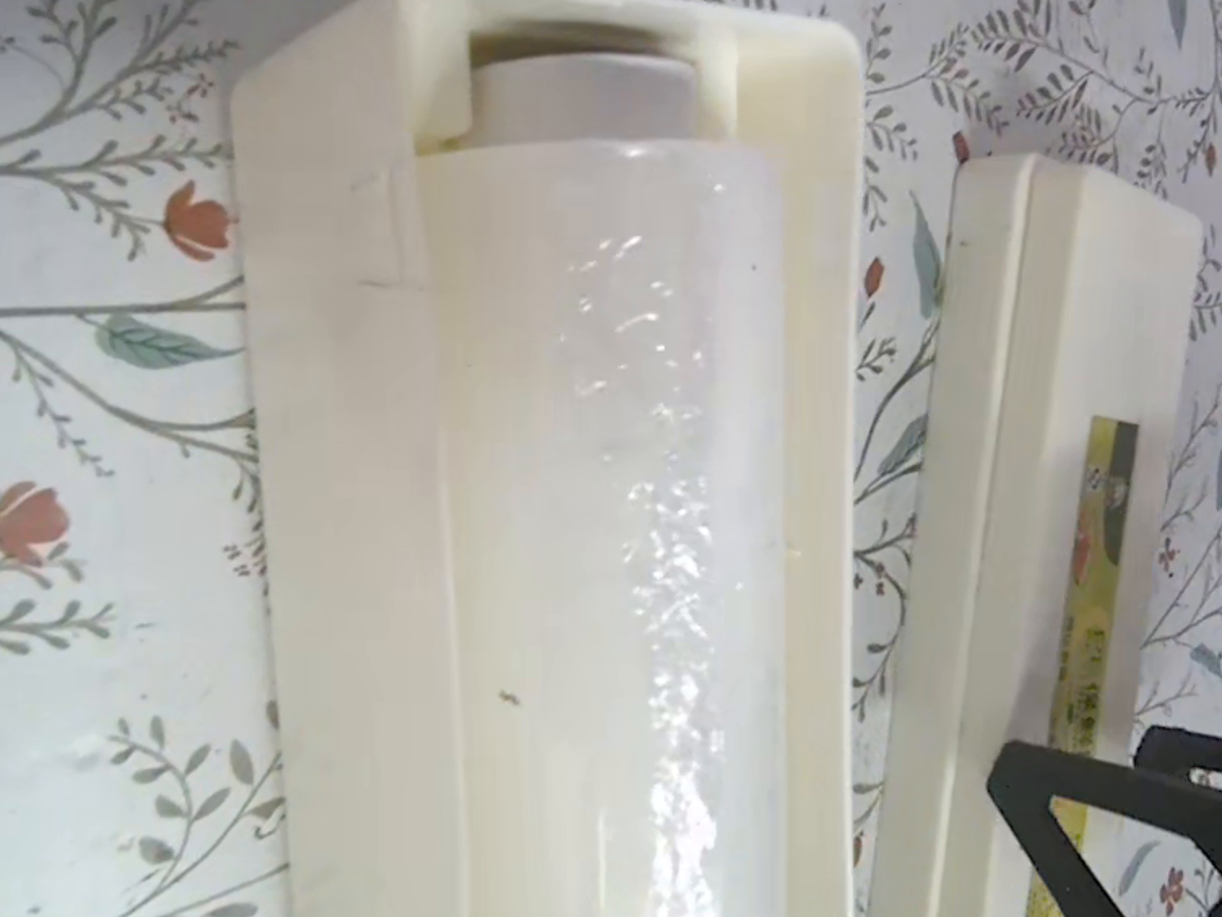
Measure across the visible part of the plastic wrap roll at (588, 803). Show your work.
Actual span ~ 5.2 cm
Edges: (467, 811), (781, 792)
Span in the image = sqrt((781 - 467)**2 + (811 - 792)**2) = 315 px
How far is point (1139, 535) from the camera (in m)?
0.348
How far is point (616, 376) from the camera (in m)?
0.154
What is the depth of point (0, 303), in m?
0.167
